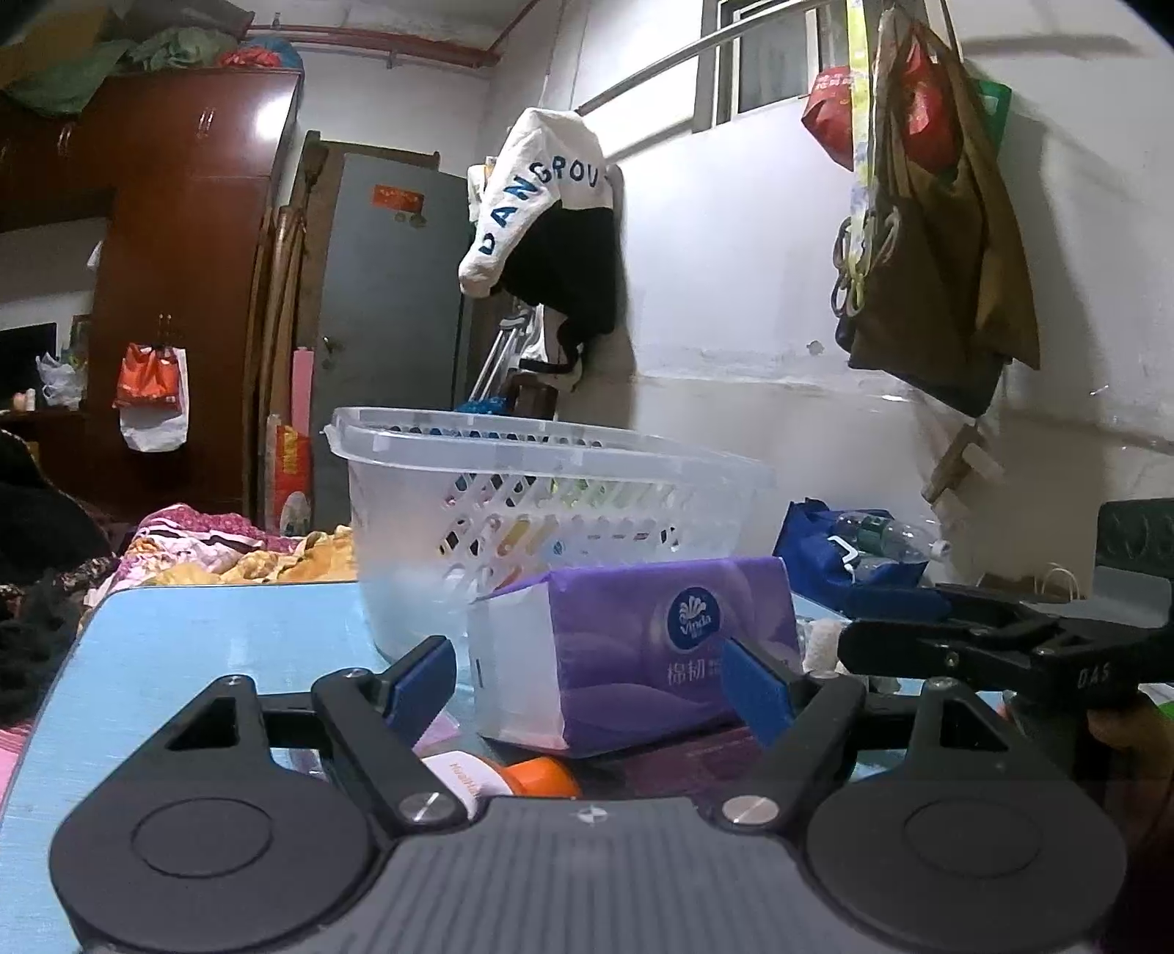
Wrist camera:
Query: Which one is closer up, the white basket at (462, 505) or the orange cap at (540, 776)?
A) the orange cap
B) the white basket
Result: A) the orange cap
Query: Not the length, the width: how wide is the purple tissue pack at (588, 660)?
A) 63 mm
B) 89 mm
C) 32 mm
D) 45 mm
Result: A) 63 mm
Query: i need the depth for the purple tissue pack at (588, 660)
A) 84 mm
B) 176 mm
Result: B) 176 mm
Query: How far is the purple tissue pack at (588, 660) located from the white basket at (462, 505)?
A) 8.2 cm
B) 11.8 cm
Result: B) 11.8 cm
